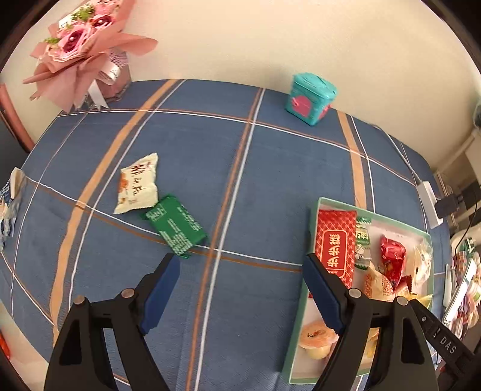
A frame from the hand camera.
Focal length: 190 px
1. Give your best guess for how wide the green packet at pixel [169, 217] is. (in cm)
4.0 centimeters
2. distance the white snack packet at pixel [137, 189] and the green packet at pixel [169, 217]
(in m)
0.069 meters
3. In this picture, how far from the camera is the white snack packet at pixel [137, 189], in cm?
21.7 centimeters
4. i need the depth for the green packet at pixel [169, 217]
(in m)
0.197 meters
